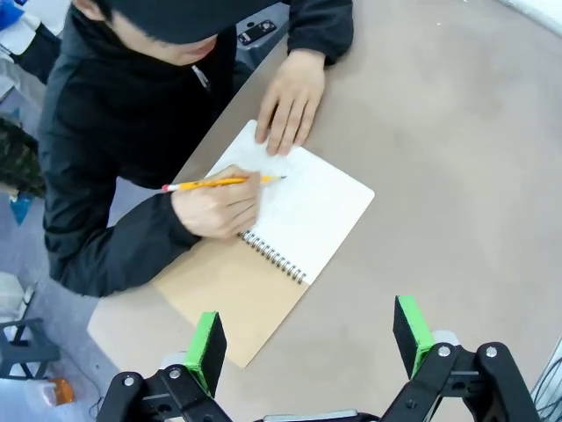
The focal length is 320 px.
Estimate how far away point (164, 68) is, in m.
0.40
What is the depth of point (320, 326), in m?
0.37
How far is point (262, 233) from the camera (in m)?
0.41
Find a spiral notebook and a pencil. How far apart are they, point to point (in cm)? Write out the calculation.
Spiral notebook: at (311, 208), depth ~ 40.0 cm
Pencil: at (204, 184), depth ~ 37.1 cm
Gap across the image ~ 13.3 cm
Depth gap = 40.0 - 37.1 = 2.9 cm
Total distance = sqrt(gap across the image**2 + depth gap**2) = sqrt(13.3**2 + 2.9**2) = 13.6 cm
